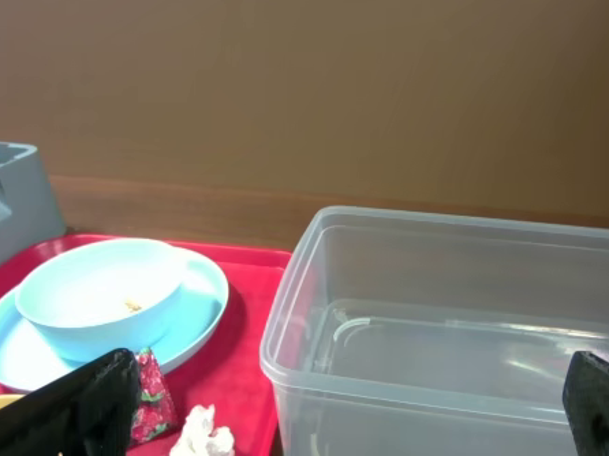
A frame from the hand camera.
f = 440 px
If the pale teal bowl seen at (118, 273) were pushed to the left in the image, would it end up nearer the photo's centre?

no

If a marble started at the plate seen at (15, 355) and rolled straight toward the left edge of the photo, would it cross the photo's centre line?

no

